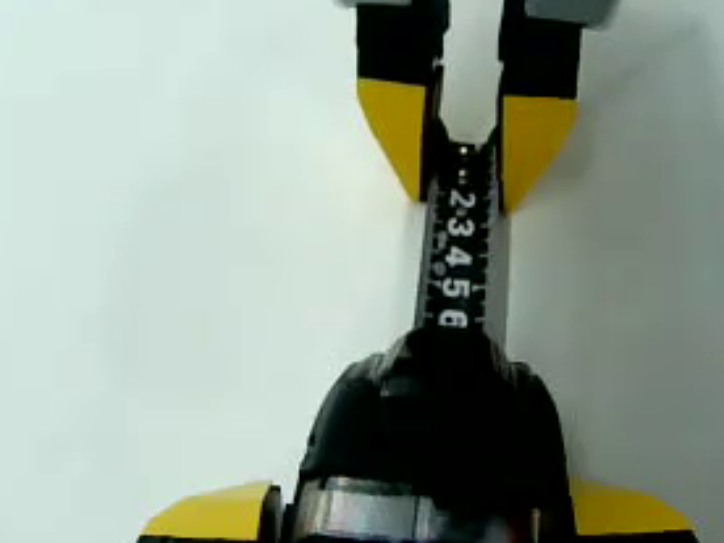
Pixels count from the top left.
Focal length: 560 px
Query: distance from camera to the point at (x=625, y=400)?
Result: I'd say 0.152 m.
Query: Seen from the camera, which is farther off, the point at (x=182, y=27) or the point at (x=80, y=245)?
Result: Looks like the point at (x=182, y=27).
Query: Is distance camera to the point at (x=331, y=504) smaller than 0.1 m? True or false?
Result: True
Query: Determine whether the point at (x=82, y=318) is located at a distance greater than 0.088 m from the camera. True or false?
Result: True
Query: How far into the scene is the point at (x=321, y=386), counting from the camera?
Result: It's 0.168 m away.
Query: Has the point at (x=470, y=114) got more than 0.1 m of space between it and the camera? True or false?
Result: True
